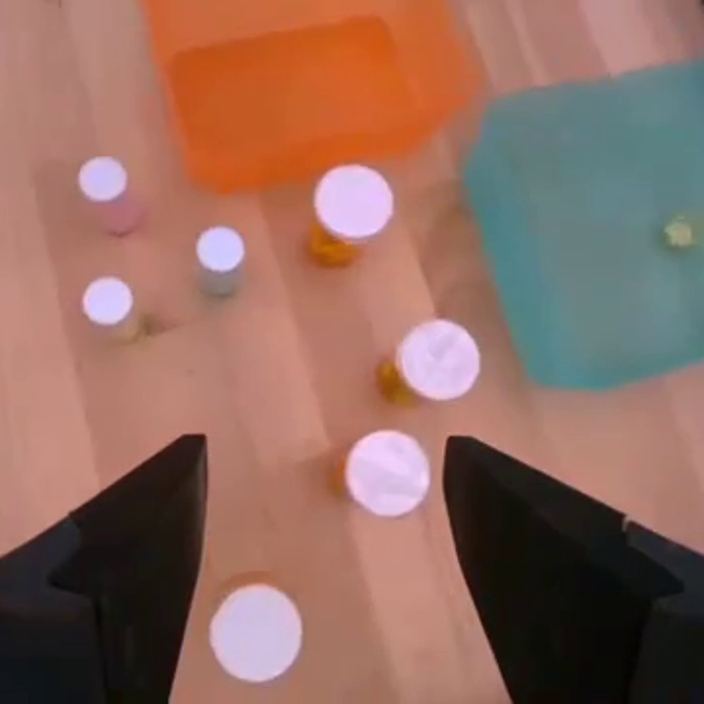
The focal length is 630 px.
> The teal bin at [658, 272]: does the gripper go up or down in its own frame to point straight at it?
down
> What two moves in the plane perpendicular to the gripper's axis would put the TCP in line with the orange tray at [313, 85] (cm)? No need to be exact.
right 1, up 8
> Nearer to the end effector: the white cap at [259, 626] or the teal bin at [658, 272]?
white cap
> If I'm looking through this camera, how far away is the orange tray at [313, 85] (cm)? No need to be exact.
44
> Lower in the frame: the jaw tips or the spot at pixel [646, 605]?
the spot at pixel [646, 605]
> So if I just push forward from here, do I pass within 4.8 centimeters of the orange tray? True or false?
false
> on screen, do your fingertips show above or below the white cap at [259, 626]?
above
